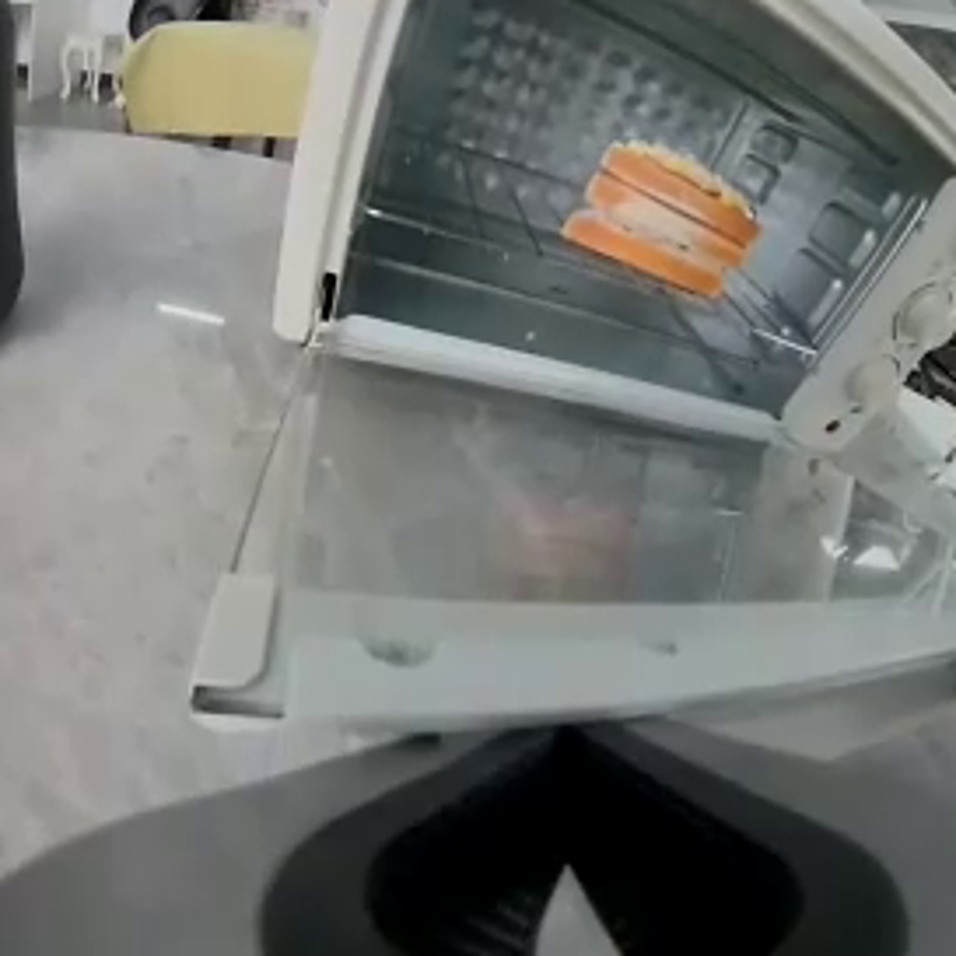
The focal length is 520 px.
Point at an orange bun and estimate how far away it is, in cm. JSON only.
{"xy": [656, 218], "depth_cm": 29.3}
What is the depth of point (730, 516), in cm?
31.6
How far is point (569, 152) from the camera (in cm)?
26.2
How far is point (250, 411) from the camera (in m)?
0.227
